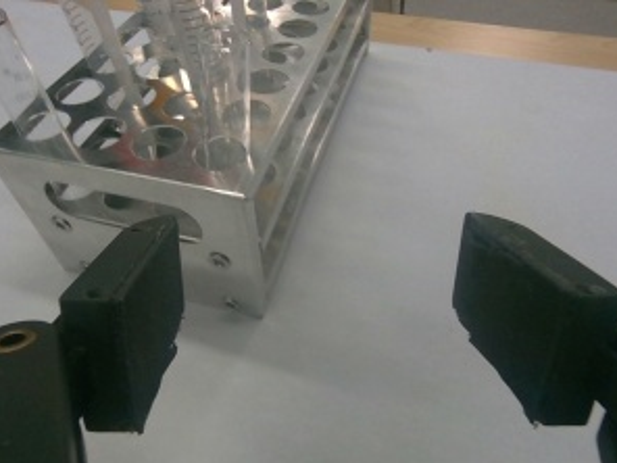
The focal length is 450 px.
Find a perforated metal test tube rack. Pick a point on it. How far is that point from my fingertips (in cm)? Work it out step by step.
Where the fingertips would meet: pixel (322, 285), depth ~ 11.2 cm
Perforated metal test tube rack: pixel (149, 161), depth ~ 15.2 cm
Forward = object depth - fingertip depth = 15.2 - 11.2 = 4.0 cm
Right of the fingertips ~ -5.5 cm
Down from the fingertips ~ -3.8 cm
Straight-line distance = sqrt(forward**2 + right**2 + down**2) = sqrt(4.0**2 + (-5.5)**2 + (-3.8)**2) = 7.8 cm
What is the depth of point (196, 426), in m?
0.168
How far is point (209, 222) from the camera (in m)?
0.154
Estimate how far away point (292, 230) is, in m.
0.228
